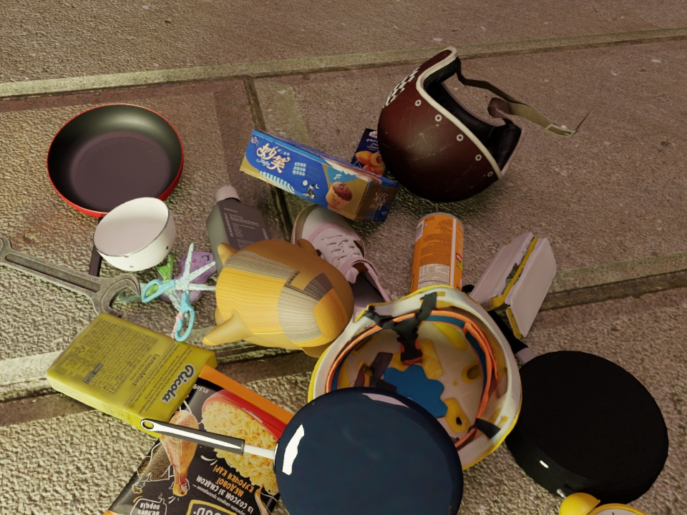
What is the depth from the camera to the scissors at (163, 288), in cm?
91.5
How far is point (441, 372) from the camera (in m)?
0.709
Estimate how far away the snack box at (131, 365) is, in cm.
83.2
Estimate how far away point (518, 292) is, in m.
0.905
